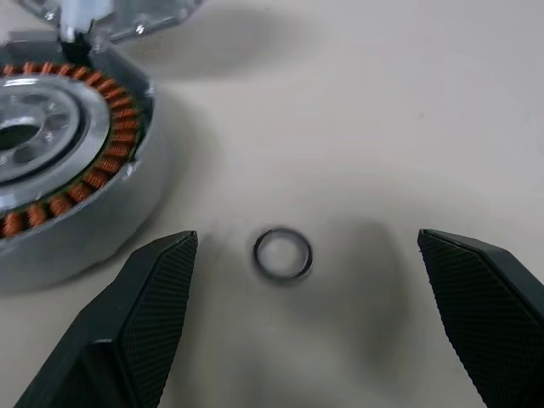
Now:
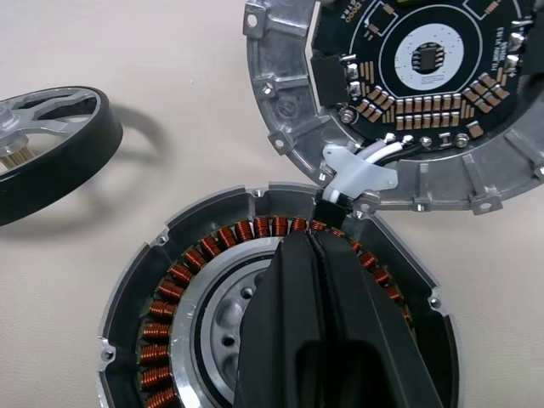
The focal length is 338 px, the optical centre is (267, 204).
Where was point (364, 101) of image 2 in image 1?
out of view
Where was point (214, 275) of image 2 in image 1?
out of view
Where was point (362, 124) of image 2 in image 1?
out of view
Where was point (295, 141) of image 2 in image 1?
out of view
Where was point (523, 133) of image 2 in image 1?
out of view
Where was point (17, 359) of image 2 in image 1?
out of view
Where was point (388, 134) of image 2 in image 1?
out of view
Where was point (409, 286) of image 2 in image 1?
[138, 92]
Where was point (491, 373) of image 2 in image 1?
[240, 169]
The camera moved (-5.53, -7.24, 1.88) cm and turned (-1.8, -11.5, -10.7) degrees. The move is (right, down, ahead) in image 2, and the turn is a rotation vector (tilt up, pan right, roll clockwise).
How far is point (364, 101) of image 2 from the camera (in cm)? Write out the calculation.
In image 1: out of view, so can't triangulate
Estimated depth ≈ 9.5 cm
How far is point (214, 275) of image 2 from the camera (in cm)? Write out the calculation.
In image 1: out of view, so can't triangulate
Estimated depth ≈ 10.2 cm
